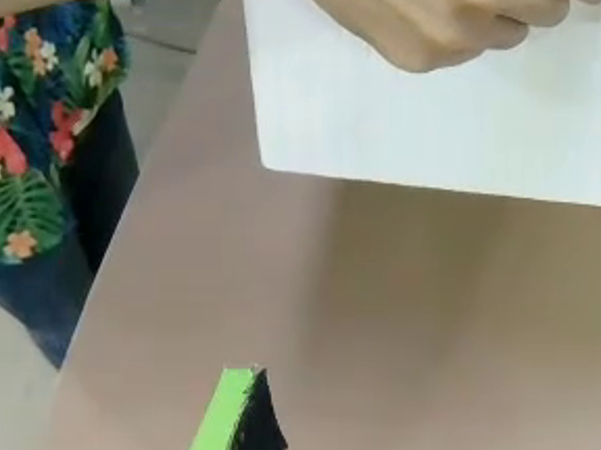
point-to-point distance point (453, 348)–point (30, 117) (inches): 16.4
depth reading for point (155, 261) (inches): 24.9
point (401, 388) camera range (inches): 21.0
point (172, 315) camera depth (inches): 23.7
camera range to point (30, 117) (inches): 25.8
point (453, 348) camera depth (inches): 21.4
point (462, 240) z-depth (inches): 23.2
point (343, 351) distance from lens (inches): 22.0
